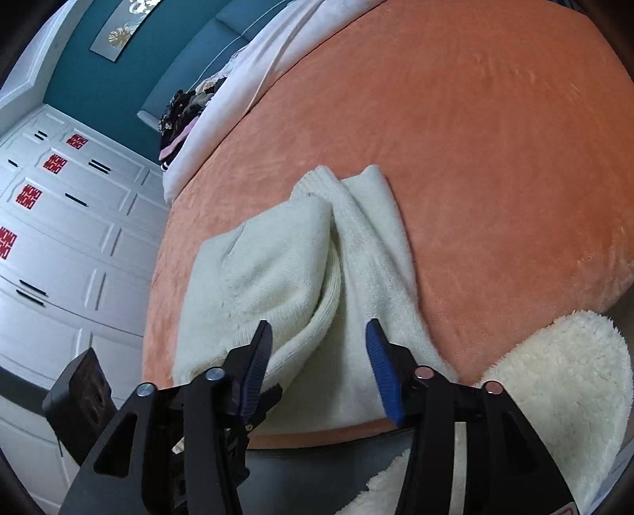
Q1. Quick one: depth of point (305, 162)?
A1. Maybe 0.38 m.

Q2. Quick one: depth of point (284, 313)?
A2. Maybe 0.19 m.

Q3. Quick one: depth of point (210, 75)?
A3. Maybe 1.32 m.

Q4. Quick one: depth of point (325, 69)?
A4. Maybe 0.55 m.

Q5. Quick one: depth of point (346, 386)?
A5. Maybe 0.17 m.

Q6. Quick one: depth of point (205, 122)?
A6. Maybe 0.91 m.

